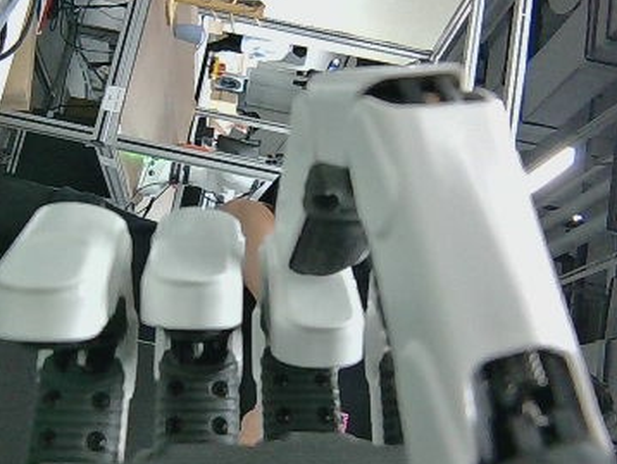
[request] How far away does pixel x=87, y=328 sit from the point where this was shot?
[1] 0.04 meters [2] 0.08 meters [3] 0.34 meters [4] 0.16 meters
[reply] [4]
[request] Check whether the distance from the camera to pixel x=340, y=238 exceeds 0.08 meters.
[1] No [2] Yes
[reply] [2]
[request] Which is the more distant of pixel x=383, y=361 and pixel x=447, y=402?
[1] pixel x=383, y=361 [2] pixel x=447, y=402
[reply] [1]
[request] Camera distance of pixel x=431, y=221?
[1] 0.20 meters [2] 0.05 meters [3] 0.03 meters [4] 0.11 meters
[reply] [4]
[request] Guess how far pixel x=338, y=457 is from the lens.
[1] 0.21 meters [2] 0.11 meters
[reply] [2]
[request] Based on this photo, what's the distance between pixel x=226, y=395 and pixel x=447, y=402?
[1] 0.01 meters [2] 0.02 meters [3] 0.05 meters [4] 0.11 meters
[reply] [4]
